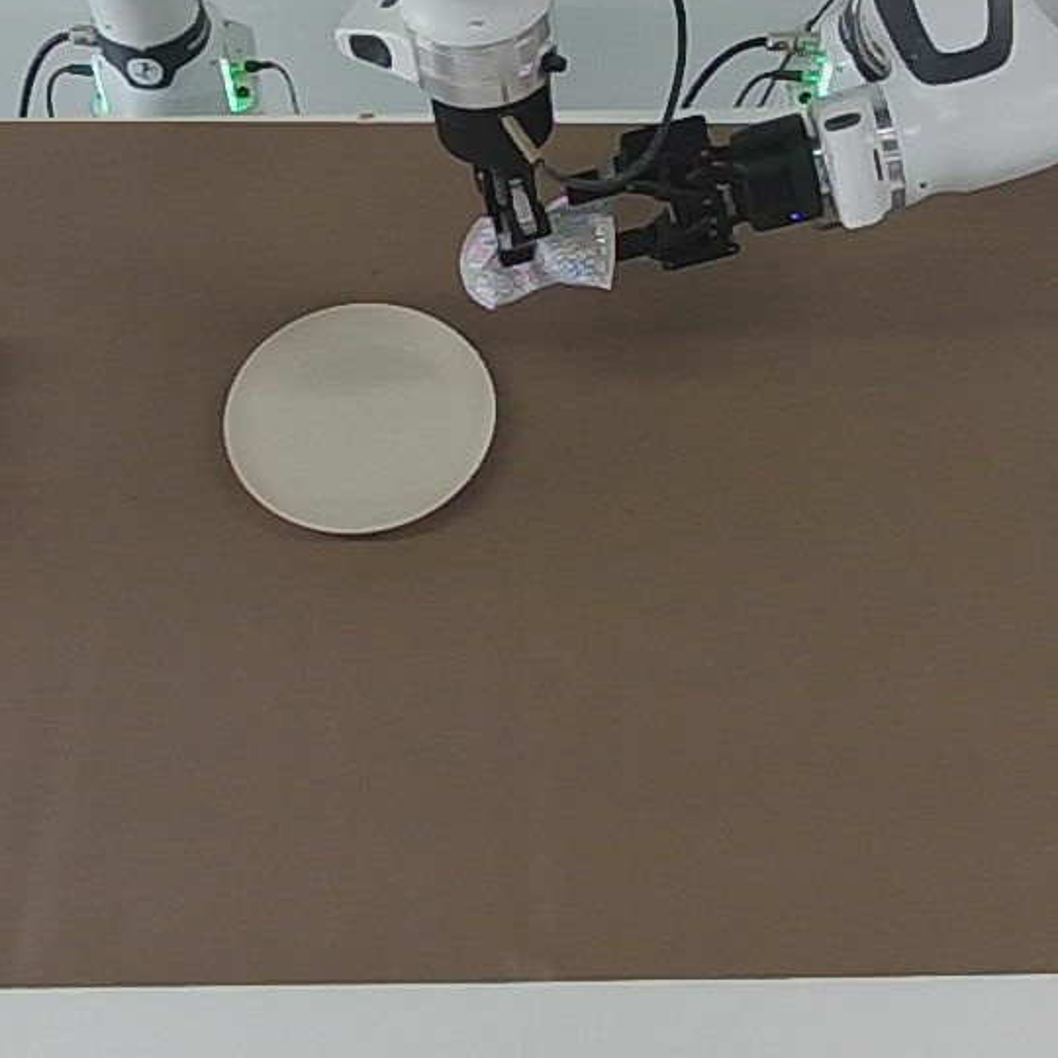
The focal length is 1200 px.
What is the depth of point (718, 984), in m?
0.783
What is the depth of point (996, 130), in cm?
76.8
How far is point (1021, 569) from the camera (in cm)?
96.0
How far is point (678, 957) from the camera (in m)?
0.792
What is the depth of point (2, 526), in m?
0.969
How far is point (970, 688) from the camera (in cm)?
90.5
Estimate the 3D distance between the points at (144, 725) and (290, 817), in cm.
13.1
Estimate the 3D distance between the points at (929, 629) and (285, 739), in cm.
49.7
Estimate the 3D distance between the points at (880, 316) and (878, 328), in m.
0.013
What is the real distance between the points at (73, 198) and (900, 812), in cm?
91.4
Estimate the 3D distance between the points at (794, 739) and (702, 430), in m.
0.271
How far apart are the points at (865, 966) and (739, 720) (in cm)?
17.7
